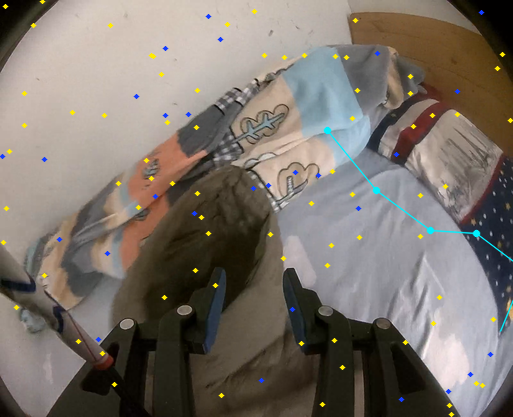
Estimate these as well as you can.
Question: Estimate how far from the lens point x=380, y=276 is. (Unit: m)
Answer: 0.240

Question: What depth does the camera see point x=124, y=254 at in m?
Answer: 0.347

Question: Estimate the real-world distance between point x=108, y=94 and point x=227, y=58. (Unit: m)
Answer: 0.457

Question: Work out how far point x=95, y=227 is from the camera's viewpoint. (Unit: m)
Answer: 0.364

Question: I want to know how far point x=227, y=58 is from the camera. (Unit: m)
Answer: 0.527

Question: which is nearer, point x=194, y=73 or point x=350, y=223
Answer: point x=350, y=223

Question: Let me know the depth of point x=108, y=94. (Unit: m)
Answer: 0.455

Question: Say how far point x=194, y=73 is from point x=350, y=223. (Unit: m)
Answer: 0.688

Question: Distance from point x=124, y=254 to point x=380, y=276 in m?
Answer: 0.471

